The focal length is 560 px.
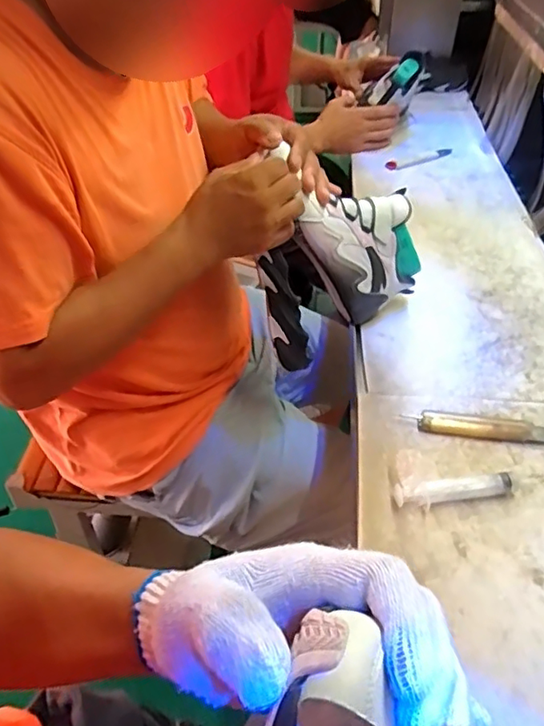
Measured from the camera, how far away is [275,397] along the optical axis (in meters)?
0.839

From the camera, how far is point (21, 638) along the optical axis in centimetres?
35.8

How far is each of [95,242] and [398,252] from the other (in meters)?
0.383

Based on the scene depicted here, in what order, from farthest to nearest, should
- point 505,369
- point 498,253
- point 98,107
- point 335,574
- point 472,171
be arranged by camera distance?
point 472,171
point 498,253
point 505,369
point 98,107
point 335,574

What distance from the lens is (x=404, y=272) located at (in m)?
0.744

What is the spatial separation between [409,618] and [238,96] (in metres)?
1.038

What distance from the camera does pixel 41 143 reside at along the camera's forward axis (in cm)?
46.5

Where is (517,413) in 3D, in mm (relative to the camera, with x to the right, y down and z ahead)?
(279, 58, 635)

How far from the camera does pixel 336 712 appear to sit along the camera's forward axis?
0.666ft

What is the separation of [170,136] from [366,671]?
59.9 cm

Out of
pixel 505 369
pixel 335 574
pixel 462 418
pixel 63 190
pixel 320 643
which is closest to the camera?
pixel 320 643

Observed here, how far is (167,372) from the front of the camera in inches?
28.34

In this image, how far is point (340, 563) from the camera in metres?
0.257

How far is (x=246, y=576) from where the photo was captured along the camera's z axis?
26.8 cm

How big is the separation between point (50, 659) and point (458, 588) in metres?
0.330

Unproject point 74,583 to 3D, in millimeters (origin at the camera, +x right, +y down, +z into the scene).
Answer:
(-125, 140, 362)

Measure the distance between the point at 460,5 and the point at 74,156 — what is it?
136.6cm

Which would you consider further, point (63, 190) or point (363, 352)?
point (363, 352)

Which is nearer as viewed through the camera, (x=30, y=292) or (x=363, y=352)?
(x=30, y=292)

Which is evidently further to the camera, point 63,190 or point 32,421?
point 32,421

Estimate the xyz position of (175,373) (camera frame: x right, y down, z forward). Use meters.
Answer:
(-0.124, 0.013, 0.729)

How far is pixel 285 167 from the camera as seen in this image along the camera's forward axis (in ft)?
1.904

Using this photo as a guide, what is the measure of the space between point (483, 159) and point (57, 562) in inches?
45.17
